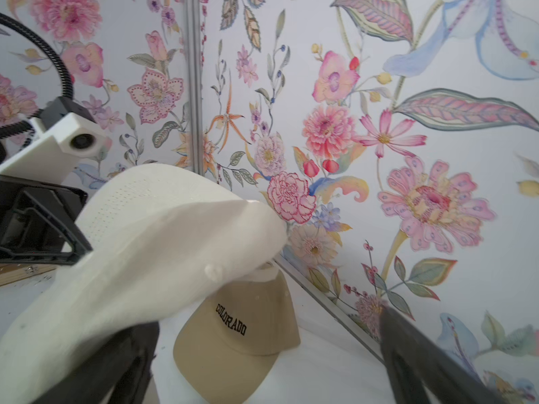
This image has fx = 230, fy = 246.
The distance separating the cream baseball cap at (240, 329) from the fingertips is 0.35m.
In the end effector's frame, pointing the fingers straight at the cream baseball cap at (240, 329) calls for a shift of 0.05m to the left and 0.29m down.
